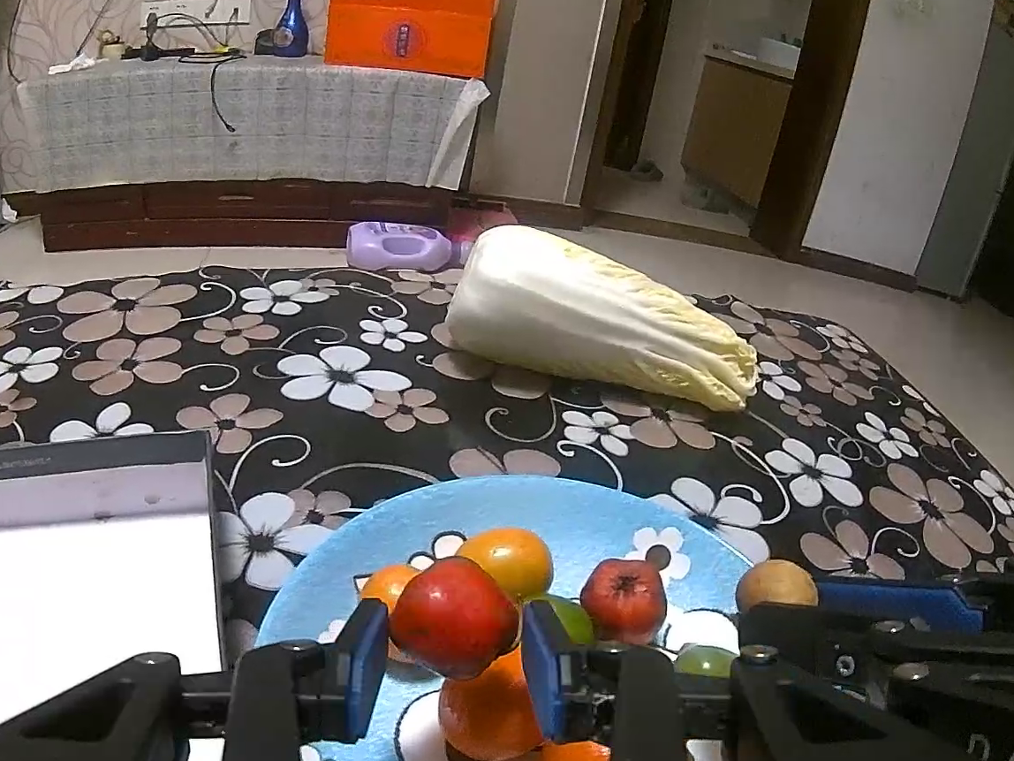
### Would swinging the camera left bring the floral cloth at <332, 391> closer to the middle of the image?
Yes.

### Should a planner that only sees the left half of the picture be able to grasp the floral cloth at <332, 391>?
Yes.

